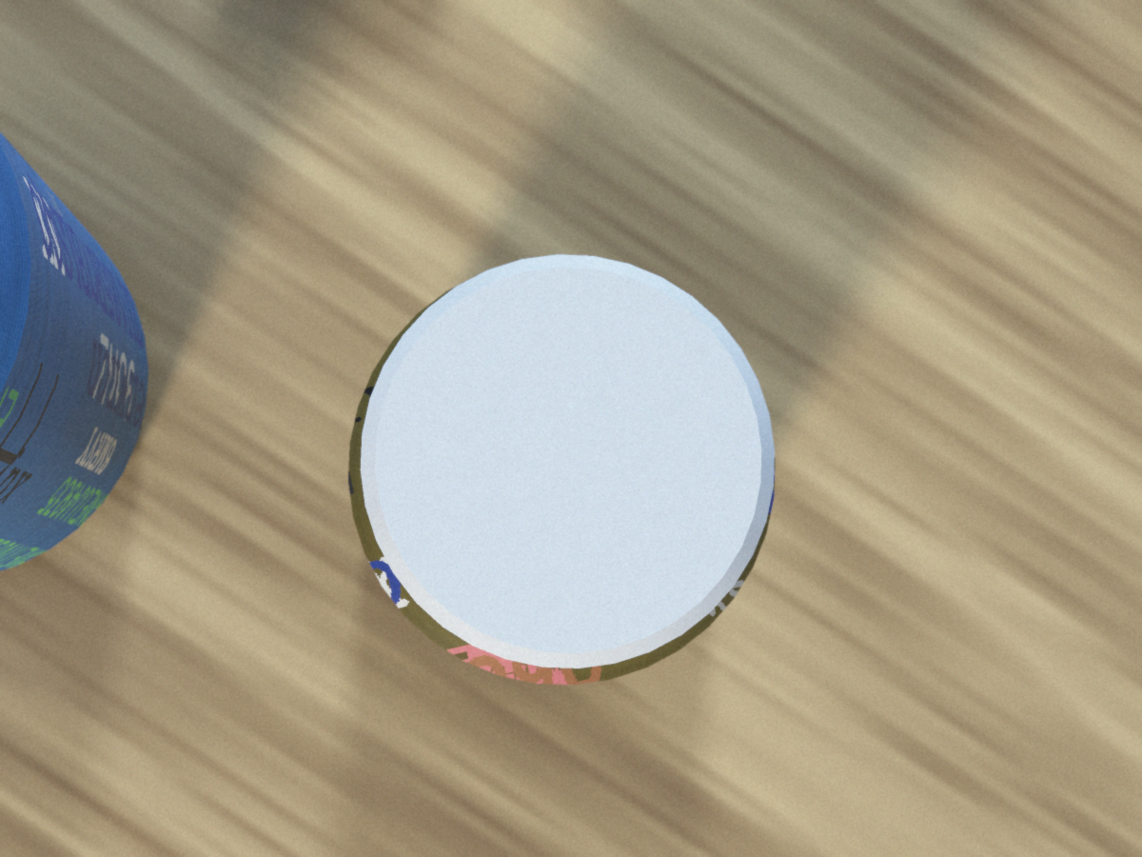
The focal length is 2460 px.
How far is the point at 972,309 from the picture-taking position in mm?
436

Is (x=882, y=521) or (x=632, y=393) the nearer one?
(x=632, y=393)

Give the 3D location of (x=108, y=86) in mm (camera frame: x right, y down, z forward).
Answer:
(-81, -60, 432)

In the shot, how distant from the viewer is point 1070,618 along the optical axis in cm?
43.2

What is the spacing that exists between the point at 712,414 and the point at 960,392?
0.117m

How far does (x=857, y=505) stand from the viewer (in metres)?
0.432

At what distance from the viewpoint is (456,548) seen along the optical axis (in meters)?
0.325

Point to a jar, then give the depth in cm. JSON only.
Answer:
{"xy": [562, 469], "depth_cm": 32.7}

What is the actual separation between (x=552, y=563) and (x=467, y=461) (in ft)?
0.058

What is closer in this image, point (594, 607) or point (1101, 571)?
point (594, 607)

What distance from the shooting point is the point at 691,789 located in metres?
0.426

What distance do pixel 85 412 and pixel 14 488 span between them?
21 mm

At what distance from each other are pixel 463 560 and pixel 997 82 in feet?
0.545

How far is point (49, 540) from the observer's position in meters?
0.409

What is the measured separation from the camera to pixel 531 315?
0.328 m

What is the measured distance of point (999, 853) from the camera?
0.427m

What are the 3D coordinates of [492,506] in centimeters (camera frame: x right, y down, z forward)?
(-1.0, 1.0, 32.6)
